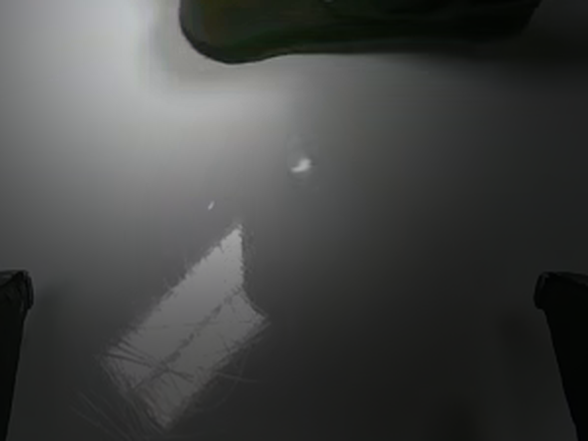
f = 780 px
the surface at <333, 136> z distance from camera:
14.2 centimeters
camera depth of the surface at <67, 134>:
12.9 centimeters
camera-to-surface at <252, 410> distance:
11.2 centimeters
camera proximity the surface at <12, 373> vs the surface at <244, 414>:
the surface at <12, 373>
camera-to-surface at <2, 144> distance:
12.5 centimeters
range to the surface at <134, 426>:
10.8 centimeters
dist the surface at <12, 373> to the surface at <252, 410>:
3.7 centimeters
